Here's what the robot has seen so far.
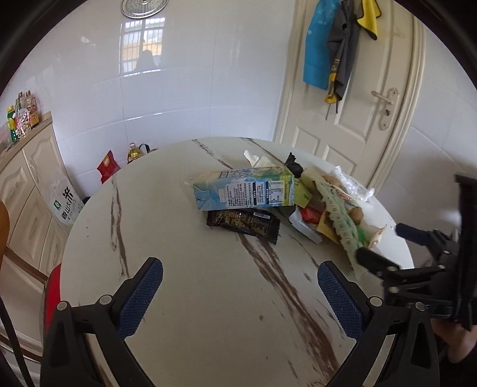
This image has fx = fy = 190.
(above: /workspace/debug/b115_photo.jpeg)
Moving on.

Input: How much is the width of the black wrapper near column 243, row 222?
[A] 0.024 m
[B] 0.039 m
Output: B
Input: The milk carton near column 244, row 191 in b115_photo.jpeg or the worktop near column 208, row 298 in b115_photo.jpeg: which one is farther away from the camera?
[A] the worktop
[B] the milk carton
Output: B
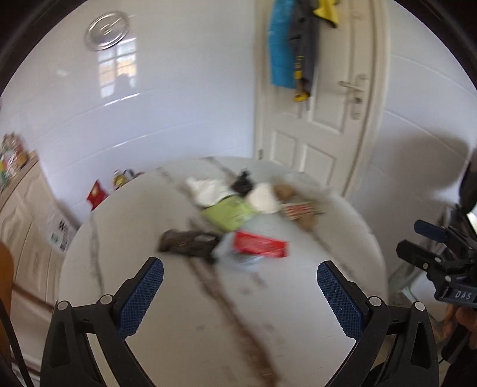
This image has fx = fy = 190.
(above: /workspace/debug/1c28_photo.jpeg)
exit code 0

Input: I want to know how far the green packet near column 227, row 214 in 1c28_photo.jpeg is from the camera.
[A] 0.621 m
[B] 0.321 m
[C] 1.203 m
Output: B
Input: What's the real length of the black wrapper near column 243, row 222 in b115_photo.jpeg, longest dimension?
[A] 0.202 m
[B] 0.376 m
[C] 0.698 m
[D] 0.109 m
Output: D
